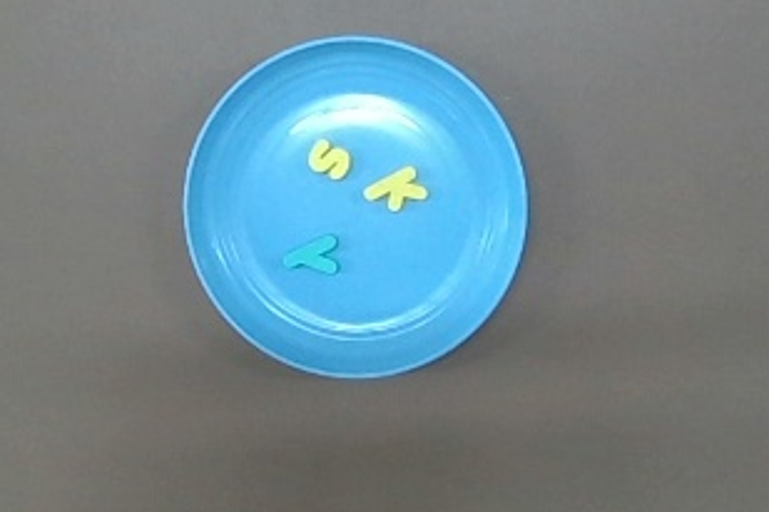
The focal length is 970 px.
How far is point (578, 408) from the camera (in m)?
0.583
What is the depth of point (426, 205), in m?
0.569
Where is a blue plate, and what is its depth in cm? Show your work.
Pixel: (354, 177)
Opposite edges: (185, 207), (526, 207)
Span in pixels = 526 - 185 = 341 px
True span ≈ 19.7 cm
Depth = focal length × true span / span in pixels = 970 × 19.7 / 341 = 56.0 cm
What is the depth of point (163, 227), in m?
0.587
